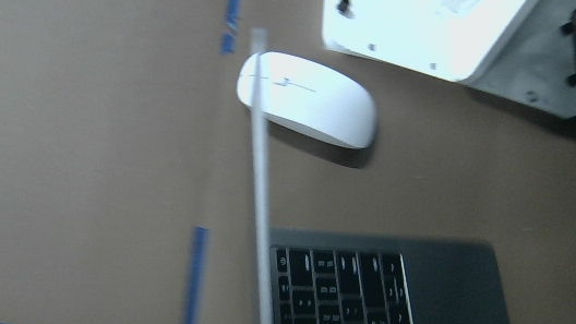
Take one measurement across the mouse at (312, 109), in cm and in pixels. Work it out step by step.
Real size ≈ 5.7 cm
Opposite edges: (304, 134), (327, 66)
Size in the image = √((327 - 304)² + (134 - 66)²) = 72 px
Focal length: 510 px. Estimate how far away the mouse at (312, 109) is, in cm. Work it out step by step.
Depth = focal length · real size / size in the image = 510 · 5.7 / 72 = 40.4 cm
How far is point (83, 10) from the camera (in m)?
0.381
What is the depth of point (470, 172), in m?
0.428
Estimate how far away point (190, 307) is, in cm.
34.0
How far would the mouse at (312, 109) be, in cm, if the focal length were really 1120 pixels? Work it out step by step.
Depth = focal length · real size / size in the image = 1120 · 5.7 / 72 = 88.7 cm
